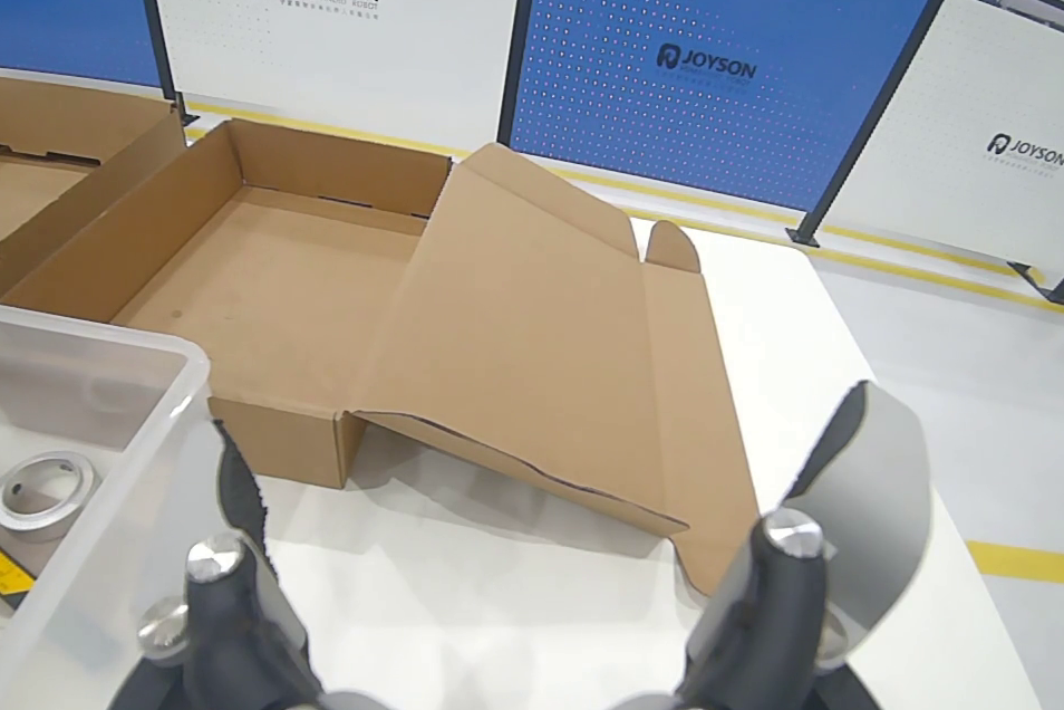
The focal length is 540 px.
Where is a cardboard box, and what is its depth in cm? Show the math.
Pixel: (508, 333)
Edges: (83, 231), (732, 403)
Size in the image = sqrt((732 - 83)^2 + (403 - 231)^2) = 671 px
True size ≈ 48.0 cm
Distance from the camera = focal length * true size / size in the image = 540 * 48.0 / 671 = 38.6 cm
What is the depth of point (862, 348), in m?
1.85
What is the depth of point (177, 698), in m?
0.08
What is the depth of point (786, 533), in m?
0.08
